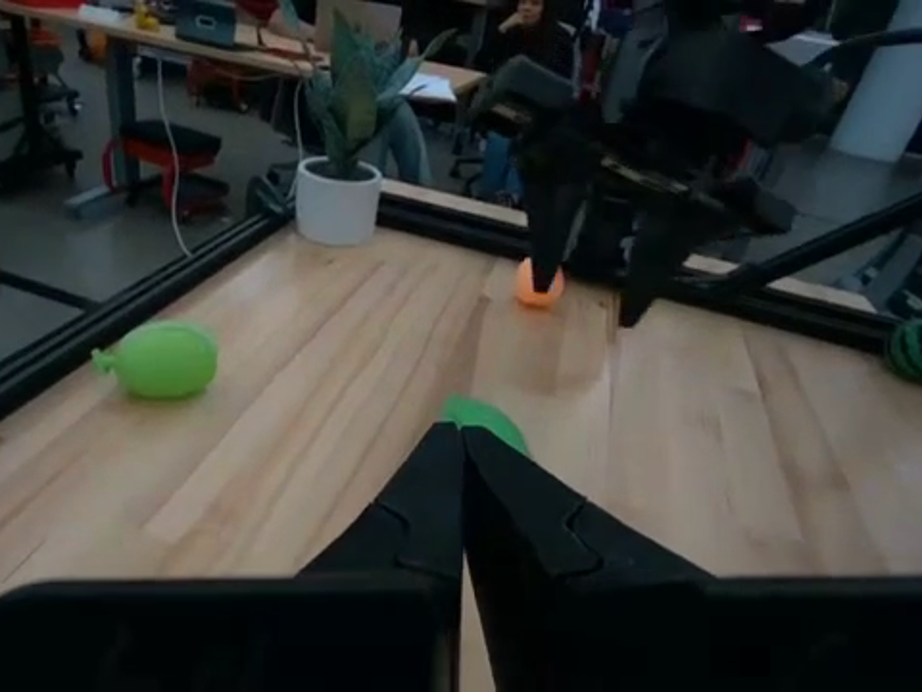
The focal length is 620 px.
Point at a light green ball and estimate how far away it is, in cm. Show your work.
Location: (160, 362)
Edge pixels: (95, 360), (216, 360)
Size in pixels = 216 - 95 = 121 px
Physical size: about 8.2 cm
Distance = focal length * physical size / size in pixels = 620 * 8.2 / 121 = 42.0 cm
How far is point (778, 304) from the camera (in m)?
0.708
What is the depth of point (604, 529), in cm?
6.8
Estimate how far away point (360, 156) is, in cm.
71.0
